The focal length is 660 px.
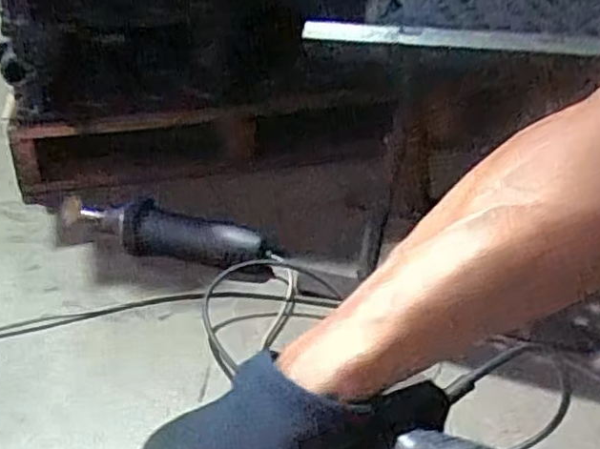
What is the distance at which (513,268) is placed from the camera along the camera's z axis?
32.4 cm

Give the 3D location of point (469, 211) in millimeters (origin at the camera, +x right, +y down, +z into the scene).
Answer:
(79, -5, 337)

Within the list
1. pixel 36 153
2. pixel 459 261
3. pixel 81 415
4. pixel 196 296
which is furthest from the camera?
pixel 36 153

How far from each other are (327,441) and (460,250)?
0.109 m

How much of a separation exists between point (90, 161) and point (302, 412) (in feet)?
2.827

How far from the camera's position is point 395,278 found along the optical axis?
32.4cm

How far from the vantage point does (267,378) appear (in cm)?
29.6

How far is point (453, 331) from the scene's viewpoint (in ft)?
1.058

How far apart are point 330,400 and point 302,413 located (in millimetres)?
14

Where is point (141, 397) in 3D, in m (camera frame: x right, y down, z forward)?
(-0.166, 0.182, 0.665)

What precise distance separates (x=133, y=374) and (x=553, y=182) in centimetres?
49.8

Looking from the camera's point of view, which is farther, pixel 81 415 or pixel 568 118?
pixel 81 415

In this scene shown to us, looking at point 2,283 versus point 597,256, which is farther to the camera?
point 2,283

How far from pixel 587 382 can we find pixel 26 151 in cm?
82.0

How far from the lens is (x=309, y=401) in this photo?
276 millimetres

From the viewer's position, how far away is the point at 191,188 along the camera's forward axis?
42.66 inches

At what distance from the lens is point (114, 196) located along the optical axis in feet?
3.541

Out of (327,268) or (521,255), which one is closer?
(521,255)

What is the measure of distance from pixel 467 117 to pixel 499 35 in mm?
145

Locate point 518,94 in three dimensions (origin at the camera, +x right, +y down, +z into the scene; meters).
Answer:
(0.230, -0.135, 0.792)

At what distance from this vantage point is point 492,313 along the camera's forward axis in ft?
1.079

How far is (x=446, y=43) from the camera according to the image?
65.2cm

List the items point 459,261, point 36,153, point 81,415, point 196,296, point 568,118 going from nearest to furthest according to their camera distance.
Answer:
point 459,261
point 568,118
point 81,415
point 196,296
point 36,153
